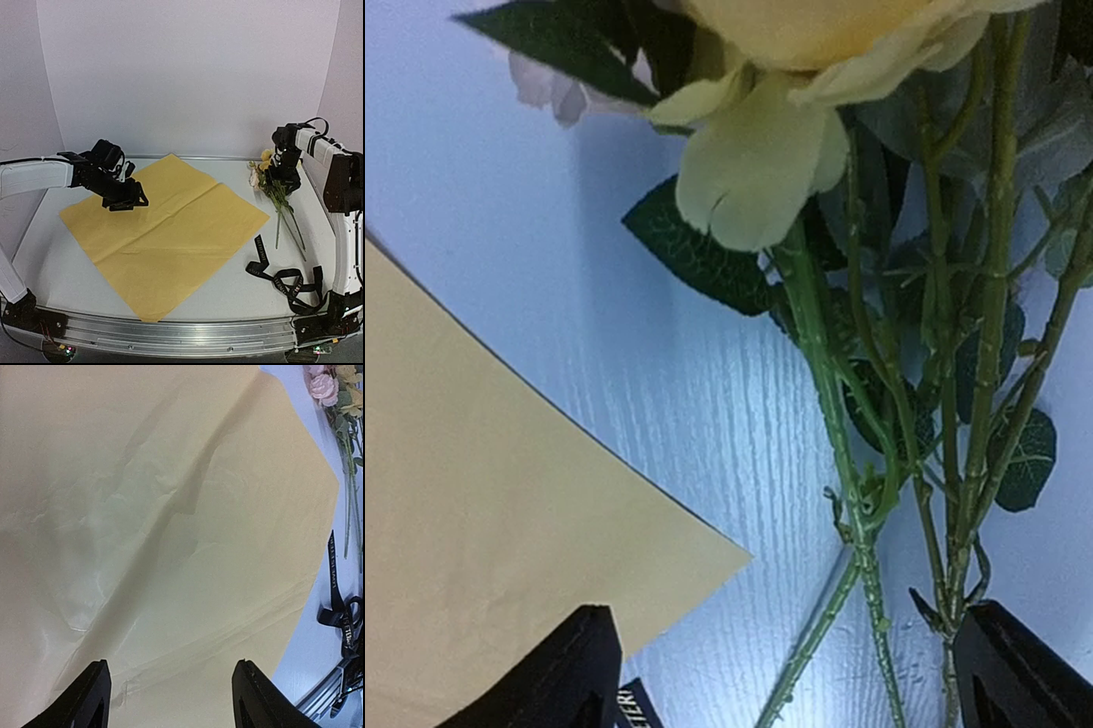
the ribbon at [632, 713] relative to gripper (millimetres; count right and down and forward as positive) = [-76, 160, 58]
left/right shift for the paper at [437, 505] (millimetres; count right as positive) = -134
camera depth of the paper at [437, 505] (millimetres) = 171
